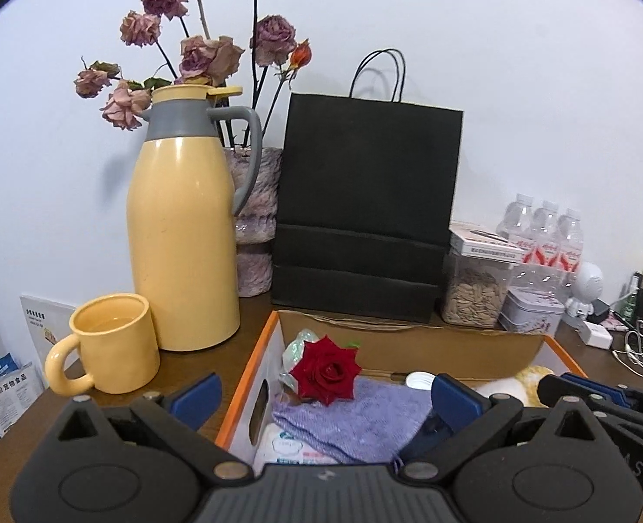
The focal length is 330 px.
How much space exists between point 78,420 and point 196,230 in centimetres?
28.4

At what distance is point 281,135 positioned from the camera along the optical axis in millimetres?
546

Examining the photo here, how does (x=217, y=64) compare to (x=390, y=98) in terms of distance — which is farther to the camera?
(x=390, y=98)

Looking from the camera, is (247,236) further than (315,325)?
Yes

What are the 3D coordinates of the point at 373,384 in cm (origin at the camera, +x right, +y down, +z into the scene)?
(5.1, 12.0, 29.7)

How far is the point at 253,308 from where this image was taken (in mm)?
488

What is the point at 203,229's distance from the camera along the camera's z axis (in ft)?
1.107

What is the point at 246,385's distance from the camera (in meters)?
0.215

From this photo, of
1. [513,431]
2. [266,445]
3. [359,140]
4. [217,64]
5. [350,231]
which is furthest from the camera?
[350,231]

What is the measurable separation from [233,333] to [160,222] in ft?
0.567

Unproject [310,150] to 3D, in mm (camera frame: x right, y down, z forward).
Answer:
(-16, -161, 446)

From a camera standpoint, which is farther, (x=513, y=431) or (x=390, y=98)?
(x=390, y=98)

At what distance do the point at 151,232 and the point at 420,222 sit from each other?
351mm

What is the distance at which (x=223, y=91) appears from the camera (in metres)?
0.312

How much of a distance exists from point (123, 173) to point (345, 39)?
0.519 metres

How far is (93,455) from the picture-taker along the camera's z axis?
49 mm

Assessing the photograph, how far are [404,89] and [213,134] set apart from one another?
13.52 inches

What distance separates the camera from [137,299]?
12.70 inches

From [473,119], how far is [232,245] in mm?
457

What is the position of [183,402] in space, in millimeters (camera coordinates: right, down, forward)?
(-50, 49, 99)

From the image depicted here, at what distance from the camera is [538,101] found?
45.5 cm

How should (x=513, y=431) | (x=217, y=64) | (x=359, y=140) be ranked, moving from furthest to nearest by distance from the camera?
1. (x=359, y=140)
2. (x=217, y=64)
3. (x=513, y=431)

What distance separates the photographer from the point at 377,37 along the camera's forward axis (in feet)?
1.533
